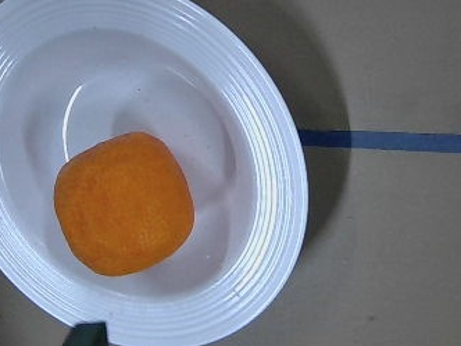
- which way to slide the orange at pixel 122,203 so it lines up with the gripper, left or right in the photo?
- Right.
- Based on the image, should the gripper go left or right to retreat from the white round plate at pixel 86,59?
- Right.
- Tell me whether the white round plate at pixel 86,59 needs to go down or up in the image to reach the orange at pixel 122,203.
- Down.
